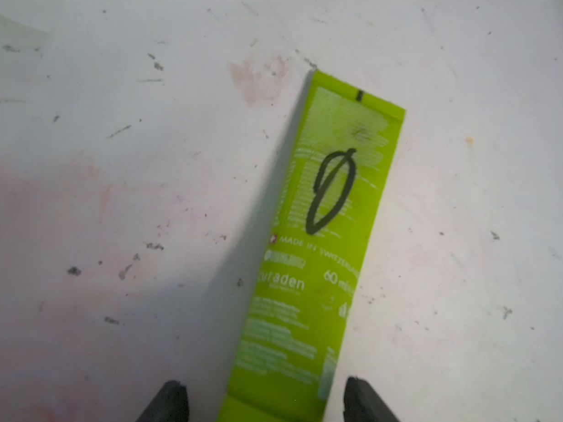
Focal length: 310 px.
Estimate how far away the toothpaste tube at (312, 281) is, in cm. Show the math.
Physical size ≈ 3.4 cm
Opposite edges: (261, 267), (354, 294)
Apparent size = √((354 − 261)² + (294 − 267)²) = 97 px
Distance = focal length × physical size / apparent size = 310 × 3.4 / 97 = 10.9 cm
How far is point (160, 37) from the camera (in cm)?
13.2
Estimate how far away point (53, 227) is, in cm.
10.4
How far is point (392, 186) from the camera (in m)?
0.135
